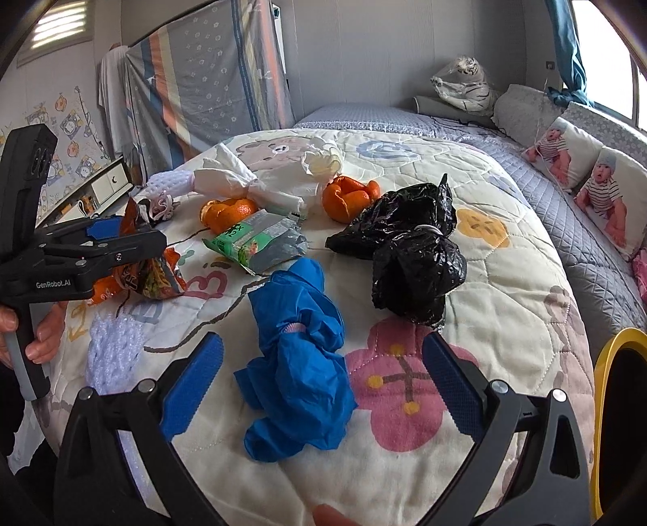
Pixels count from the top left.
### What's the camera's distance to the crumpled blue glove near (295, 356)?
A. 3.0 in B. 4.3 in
B

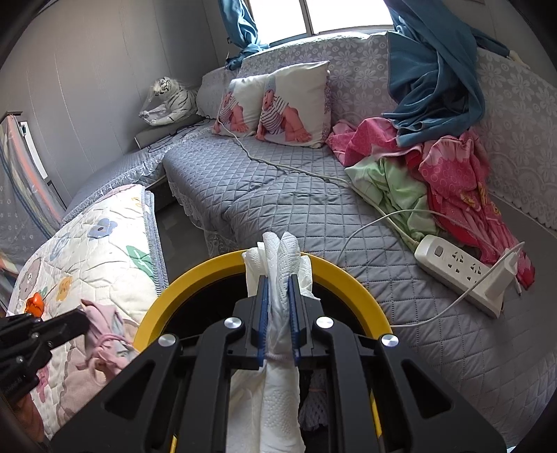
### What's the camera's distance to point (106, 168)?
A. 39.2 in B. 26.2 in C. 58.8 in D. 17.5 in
C

